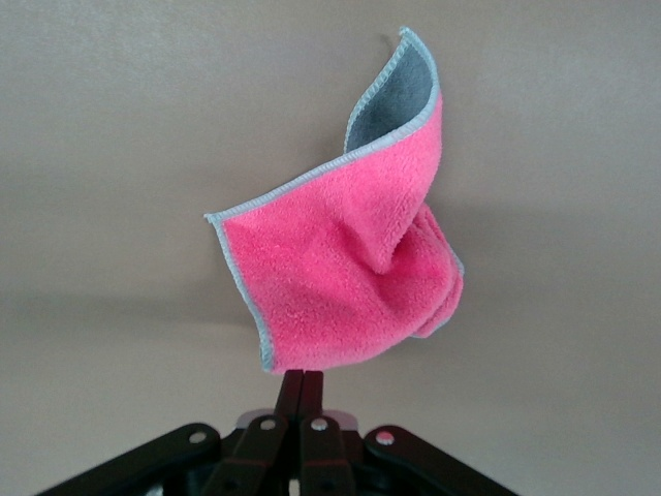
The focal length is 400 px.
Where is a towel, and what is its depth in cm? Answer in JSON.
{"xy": [345, 268], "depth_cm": 22.8}
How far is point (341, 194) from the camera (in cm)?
25.0
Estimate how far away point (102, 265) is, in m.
0.26
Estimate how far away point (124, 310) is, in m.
0.27
